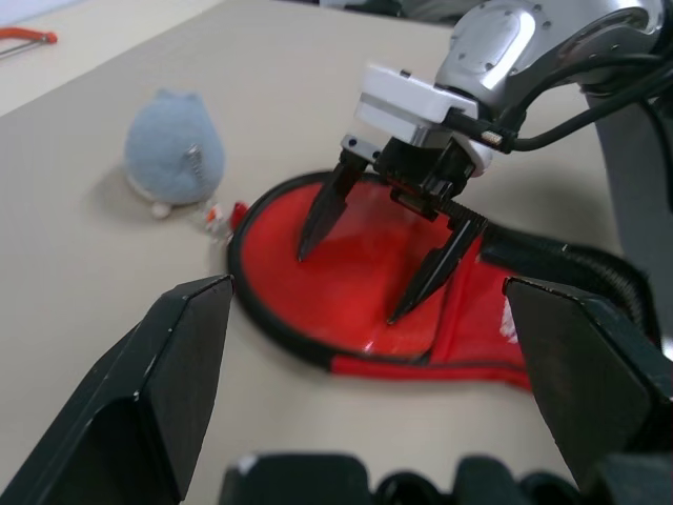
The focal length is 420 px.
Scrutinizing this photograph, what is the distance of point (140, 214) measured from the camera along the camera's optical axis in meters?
0.301

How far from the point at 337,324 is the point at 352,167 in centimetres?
10.1

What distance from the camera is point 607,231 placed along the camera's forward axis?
0.317 m

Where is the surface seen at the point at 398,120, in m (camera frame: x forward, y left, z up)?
(0.200, -0.030, 0.065)

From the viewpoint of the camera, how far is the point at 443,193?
235 mm

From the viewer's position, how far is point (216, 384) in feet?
0.292

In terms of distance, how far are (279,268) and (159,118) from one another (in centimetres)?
12.7

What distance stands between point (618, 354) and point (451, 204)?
185 mm

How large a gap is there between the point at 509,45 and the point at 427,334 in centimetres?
16.2

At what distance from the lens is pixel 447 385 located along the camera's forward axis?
0.227 meters

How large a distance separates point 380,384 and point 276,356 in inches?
2.34

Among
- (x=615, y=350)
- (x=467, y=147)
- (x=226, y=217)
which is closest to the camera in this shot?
(x=615, y=350)

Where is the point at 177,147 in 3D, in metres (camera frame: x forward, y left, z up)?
(0.276, 0.106, 0.071)

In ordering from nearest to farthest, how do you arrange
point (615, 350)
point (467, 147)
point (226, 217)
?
1. point (615, 350)
2. point (467, 147)
3. point (226, 217)

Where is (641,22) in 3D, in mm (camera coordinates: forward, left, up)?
(218, -163, 124)

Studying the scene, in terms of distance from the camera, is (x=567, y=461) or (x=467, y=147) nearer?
(x=567, y=461)

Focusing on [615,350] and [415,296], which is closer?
[615,350]

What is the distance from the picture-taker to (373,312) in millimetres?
246

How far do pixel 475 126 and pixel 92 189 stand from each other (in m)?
0.283

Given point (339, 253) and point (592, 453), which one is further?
point (339, 253)

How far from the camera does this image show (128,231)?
288 mm

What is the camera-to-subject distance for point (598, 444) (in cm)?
6.9

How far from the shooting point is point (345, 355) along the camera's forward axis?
0.224m
